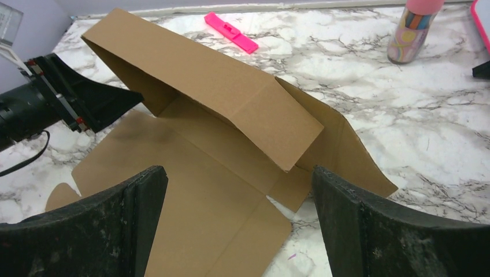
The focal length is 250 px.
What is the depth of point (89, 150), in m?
0.458
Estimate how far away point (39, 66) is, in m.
0.274
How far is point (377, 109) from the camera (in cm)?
38.3
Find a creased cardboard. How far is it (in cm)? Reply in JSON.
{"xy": [235, 118], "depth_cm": 18.6}
